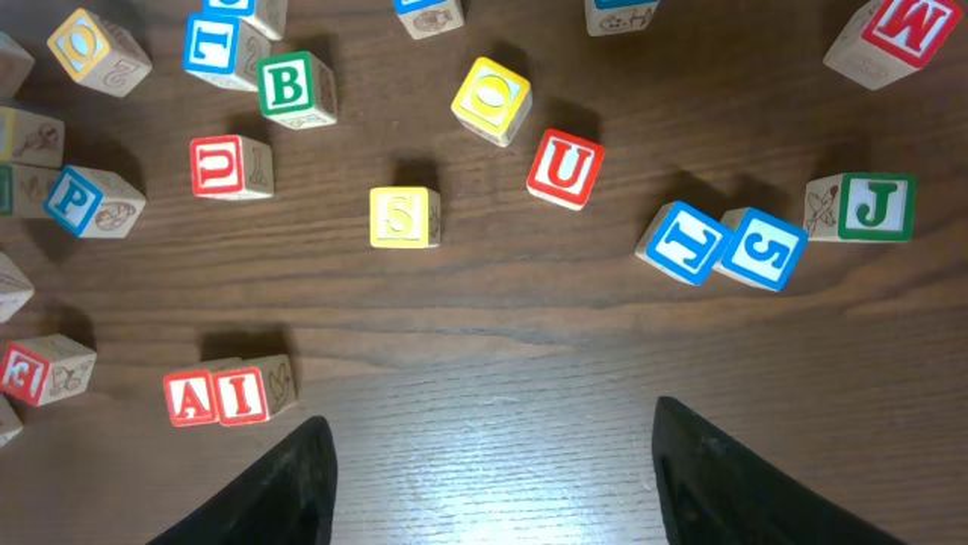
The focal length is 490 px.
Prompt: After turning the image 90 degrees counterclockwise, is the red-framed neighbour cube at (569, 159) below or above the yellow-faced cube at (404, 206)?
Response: above

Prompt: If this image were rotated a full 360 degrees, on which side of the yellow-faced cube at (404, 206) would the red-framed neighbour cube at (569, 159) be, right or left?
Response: right

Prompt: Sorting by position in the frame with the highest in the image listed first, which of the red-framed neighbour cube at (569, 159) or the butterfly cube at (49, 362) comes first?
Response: the red-framed neighbour cube

